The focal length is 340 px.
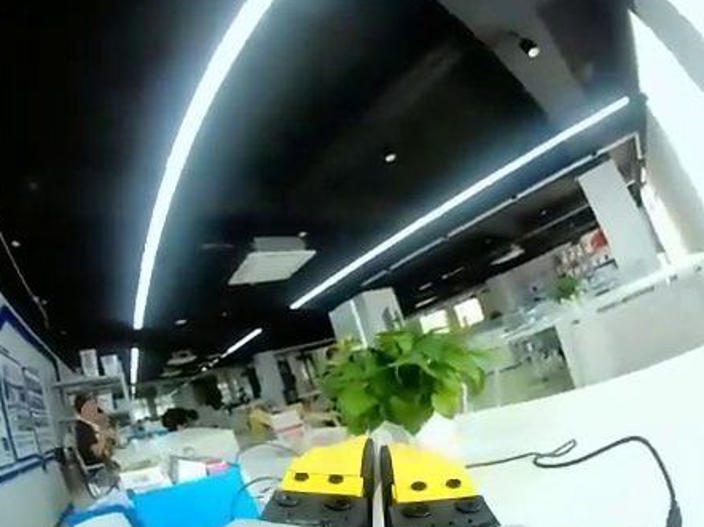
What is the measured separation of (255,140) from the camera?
250.3 centimetres

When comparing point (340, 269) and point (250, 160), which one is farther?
point (340, 269)

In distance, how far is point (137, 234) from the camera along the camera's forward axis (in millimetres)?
2989

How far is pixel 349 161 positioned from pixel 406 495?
313.2 centimetres

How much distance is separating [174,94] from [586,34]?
10.525 feet

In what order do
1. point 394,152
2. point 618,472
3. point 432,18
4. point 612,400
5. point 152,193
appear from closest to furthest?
point 618,472, point 612,400, point 432,18, point 152,193, point 394,152

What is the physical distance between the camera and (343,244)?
4464 millimetres

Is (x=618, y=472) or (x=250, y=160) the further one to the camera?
(x=250, y=160)

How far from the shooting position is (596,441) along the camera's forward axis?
0.38m

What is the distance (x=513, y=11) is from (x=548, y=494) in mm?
2653

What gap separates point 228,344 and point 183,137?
4.49 metres

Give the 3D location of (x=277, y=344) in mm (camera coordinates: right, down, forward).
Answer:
(-1271, 1355, 5518)

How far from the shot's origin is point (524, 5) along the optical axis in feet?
5.33

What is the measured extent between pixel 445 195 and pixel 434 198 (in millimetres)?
145

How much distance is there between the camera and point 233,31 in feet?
4.31

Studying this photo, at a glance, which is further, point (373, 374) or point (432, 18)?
point (432, 18)

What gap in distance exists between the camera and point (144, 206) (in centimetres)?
267.6

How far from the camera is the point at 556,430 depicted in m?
0.51

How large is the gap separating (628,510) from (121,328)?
6.23 metres

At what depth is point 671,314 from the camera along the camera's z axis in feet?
1.82

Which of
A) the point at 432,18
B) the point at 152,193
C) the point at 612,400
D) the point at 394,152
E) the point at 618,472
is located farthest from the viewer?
the point at 394,152

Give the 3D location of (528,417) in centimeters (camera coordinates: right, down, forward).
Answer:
(40.5, 36.3, 65.4)

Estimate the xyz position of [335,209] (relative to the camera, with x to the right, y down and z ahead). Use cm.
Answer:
(-18.8, -59.4, 368.4)
